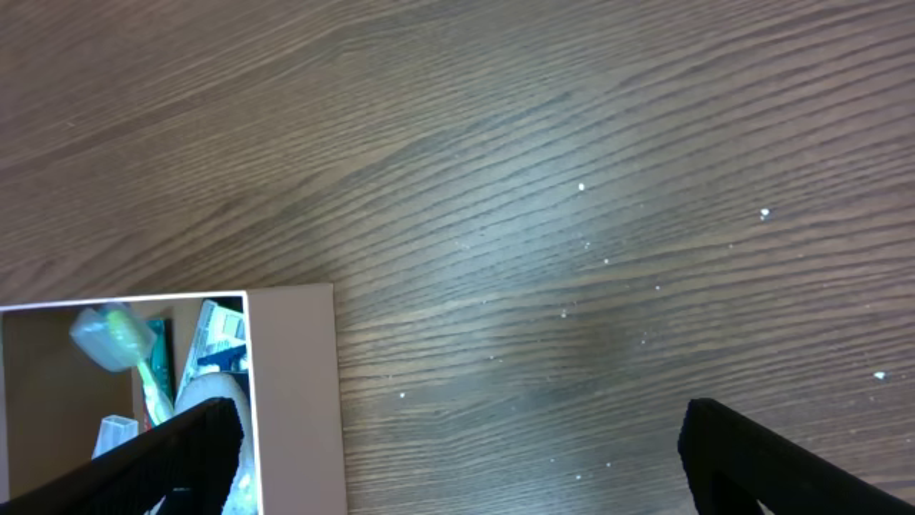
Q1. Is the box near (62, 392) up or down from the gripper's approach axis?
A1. Down

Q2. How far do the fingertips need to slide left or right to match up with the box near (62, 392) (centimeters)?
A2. 29.7 centimeters left

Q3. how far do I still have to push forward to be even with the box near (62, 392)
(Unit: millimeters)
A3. About 199 millimeters

